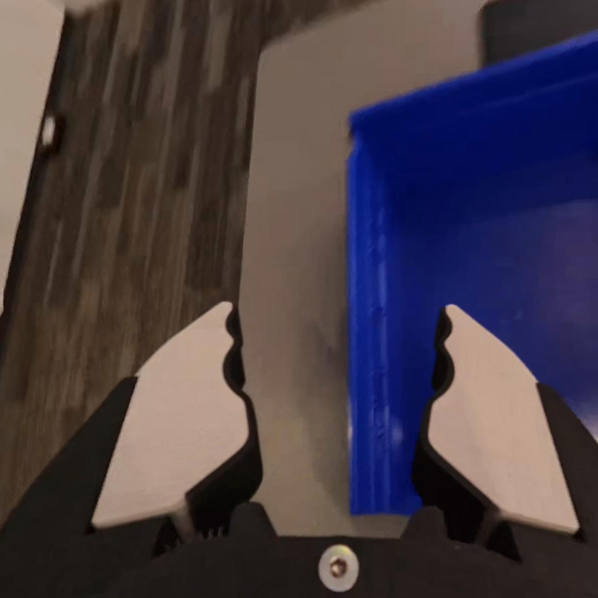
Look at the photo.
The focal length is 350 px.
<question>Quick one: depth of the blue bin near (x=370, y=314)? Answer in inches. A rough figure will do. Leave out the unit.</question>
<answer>10</answer>
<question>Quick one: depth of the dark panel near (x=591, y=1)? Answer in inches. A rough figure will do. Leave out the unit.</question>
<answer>12</answer>
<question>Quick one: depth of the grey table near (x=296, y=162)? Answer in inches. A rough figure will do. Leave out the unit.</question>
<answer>17</answer>
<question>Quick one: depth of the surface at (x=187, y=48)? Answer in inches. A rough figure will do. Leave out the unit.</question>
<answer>78</answer>
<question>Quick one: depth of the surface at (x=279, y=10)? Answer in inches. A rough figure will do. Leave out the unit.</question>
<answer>66</answer>
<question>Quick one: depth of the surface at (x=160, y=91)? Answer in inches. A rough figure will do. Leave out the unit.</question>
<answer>78</answer>
